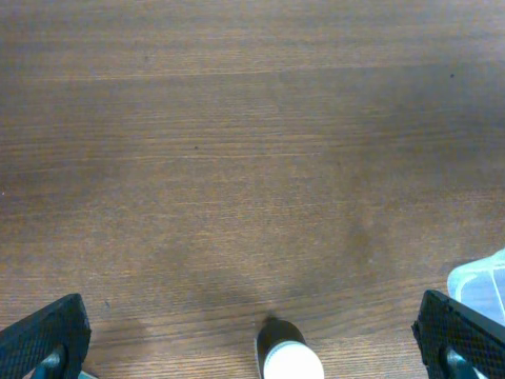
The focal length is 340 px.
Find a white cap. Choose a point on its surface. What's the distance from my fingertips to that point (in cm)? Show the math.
Where the fingertips would meet: at (252, 311), depth ≈ 9.5 cm
White cap: at (293, 362), depth ≈ 17.6 cm
Forward = object depth − fingertip depth = 17.6 − 9.5 = 8.1 cm
Right of the fingertips ≈ 2.0 cm
Down from the fingertips ≈ 5.5 cm
Distance = √(forward² + right² + down²) = √(8.1² + 2.0² + 5.5²) = 10.0 cm
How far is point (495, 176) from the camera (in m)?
0.34
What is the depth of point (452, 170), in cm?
34.2
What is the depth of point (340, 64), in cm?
38.8
